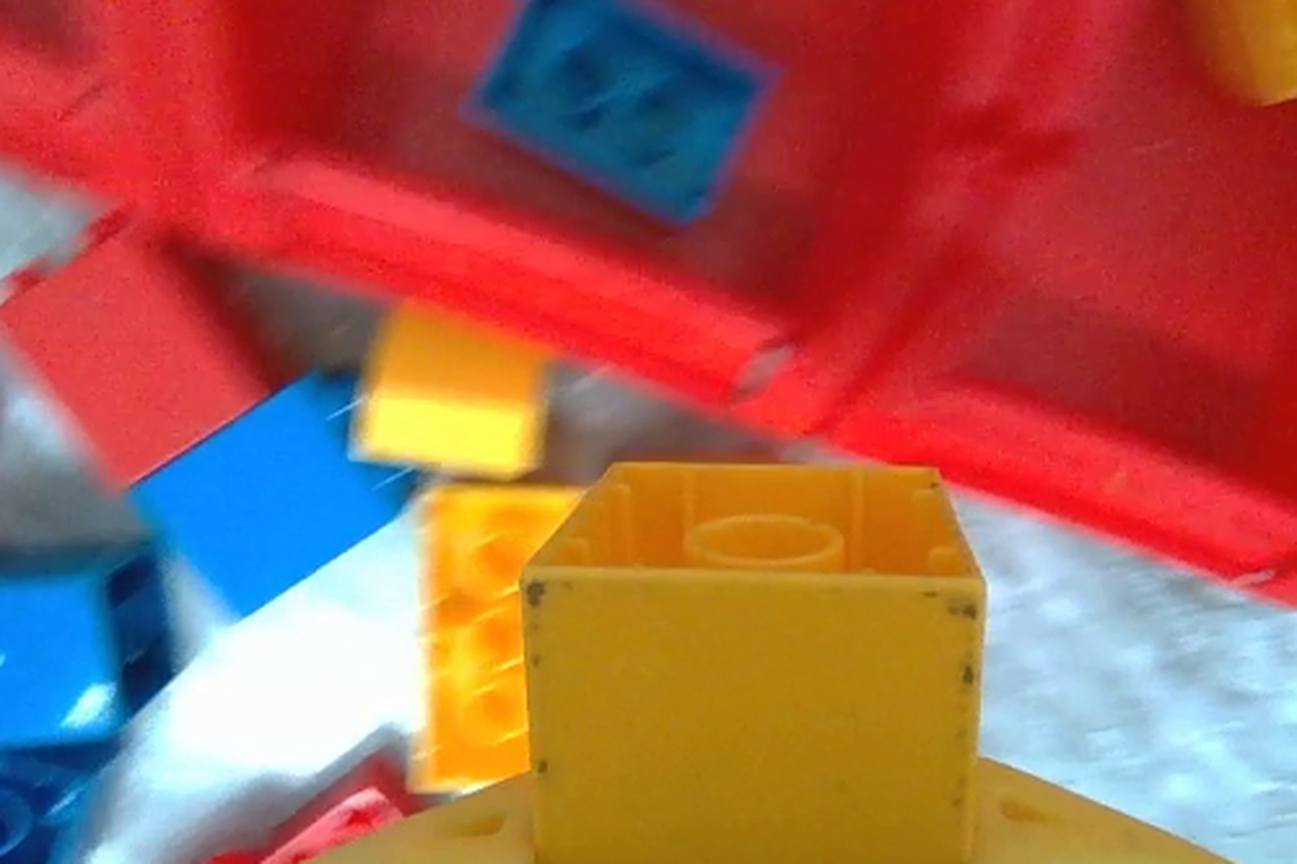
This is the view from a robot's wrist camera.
Quick one: is the small red plastic brick at [128, 336] under 0.017 metres wide? Return a boolean.
False
Quick one: is the blue brick at [613, 89] under 0.02 metres wide? Return a boolean.
False
Quick one: depth of the yellow lego at [452, 387]? Reply in plain English.
Around 0.193 metres.
Report the depth value at the blue brick at [613, 89]. Reply in plain English.
Depth: 0.194 metres.
